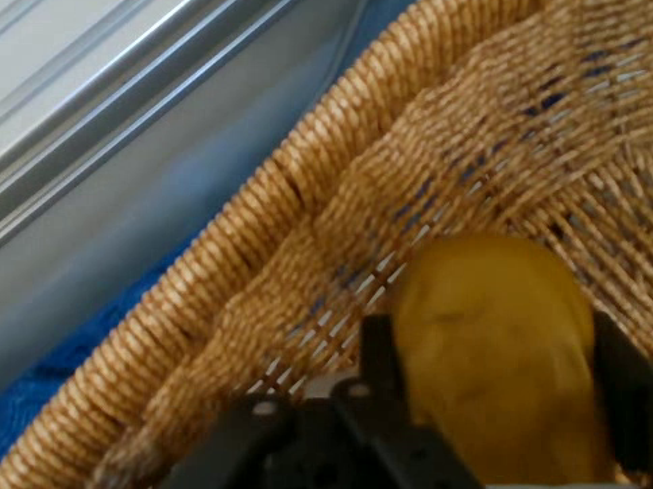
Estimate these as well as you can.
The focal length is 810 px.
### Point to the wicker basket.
(308, 162)

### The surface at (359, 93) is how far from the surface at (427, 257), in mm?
40 millimetres

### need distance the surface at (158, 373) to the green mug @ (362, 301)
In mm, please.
Not in the image

